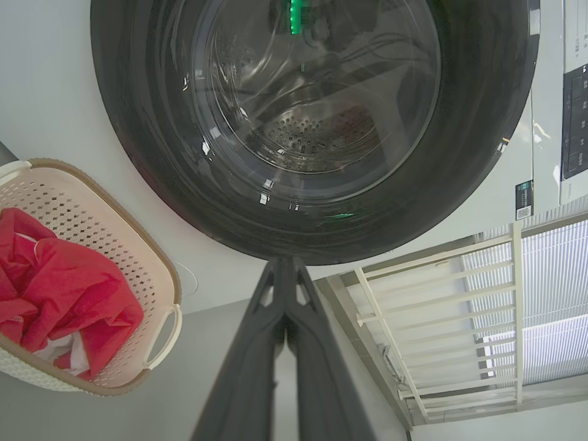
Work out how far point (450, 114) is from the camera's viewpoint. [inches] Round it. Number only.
15
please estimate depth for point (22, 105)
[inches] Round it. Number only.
17
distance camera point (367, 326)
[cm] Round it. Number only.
204
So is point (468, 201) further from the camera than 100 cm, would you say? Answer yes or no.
No
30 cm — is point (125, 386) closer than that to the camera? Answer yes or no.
No
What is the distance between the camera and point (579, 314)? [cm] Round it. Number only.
195
